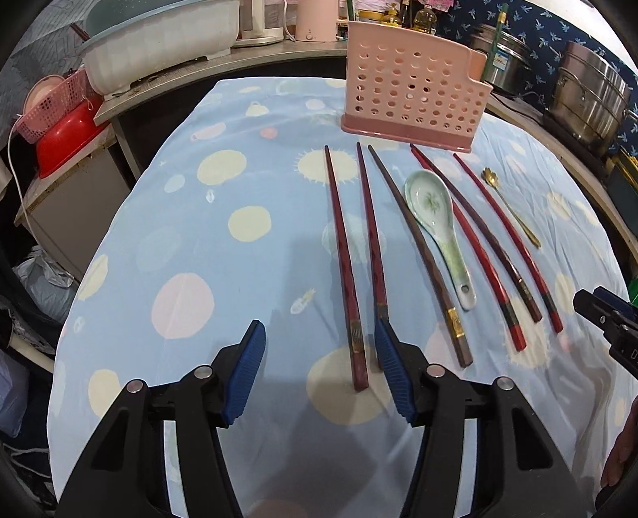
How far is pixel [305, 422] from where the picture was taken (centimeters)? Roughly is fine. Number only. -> 11
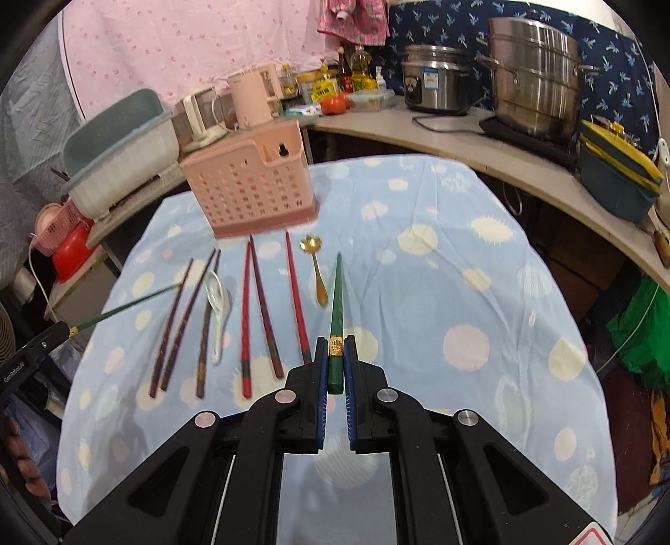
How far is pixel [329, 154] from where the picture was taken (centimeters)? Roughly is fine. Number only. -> 92
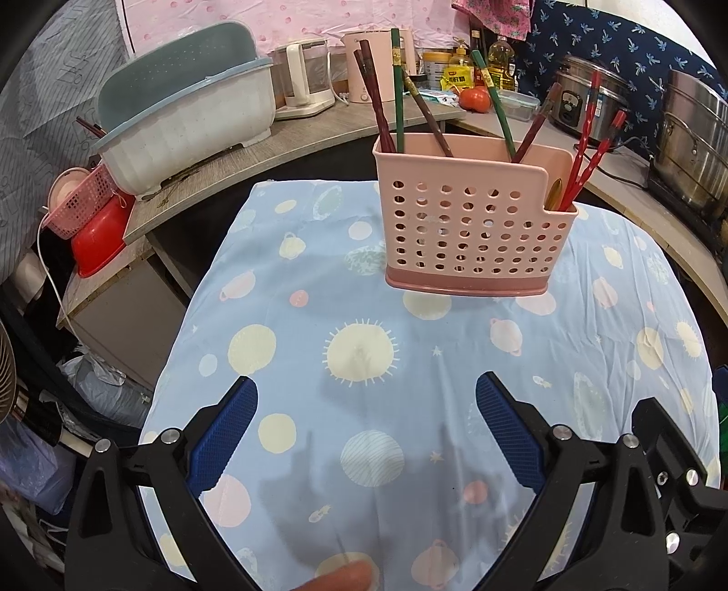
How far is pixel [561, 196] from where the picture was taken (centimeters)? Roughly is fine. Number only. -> 21
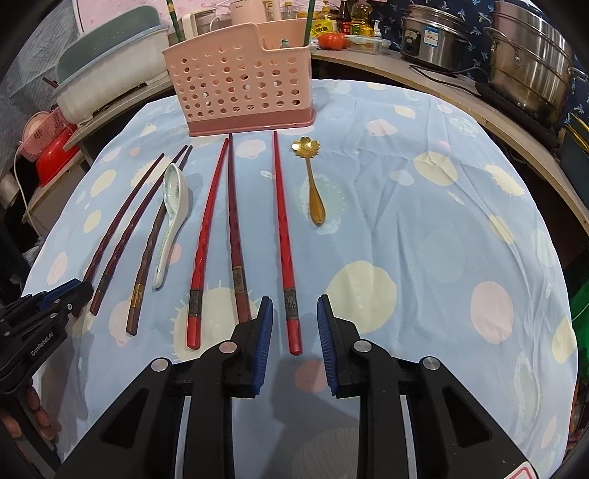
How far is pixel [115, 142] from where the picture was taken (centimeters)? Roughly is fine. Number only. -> 32
